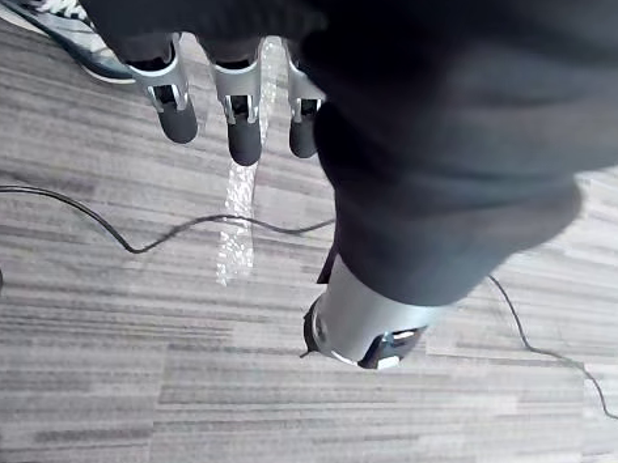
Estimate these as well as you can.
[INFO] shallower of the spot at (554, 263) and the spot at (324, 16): the spot at (324, 16)
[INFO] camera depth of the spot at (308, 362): 0.71 m
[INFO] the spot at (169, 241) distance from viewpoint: 0.60 m
